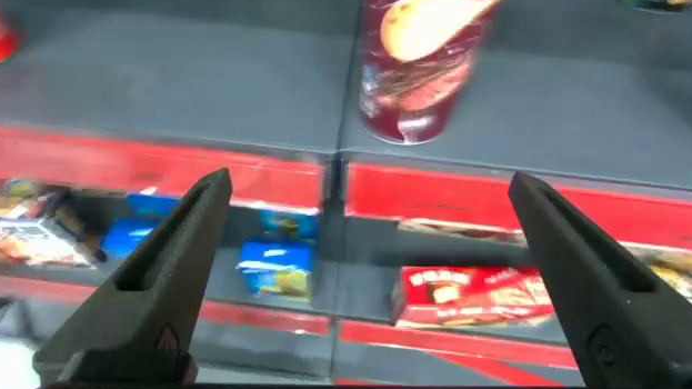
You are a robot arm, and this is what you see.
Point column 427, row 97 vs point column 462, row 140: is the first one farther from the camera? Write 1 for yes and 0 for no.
0
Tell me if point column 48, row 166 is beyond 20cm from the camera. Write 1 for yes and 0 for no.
1
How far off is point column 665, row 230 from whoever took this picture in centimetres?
25
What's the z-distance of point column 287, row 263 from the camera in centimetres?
45
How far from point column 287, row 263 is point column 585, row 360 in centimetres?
39
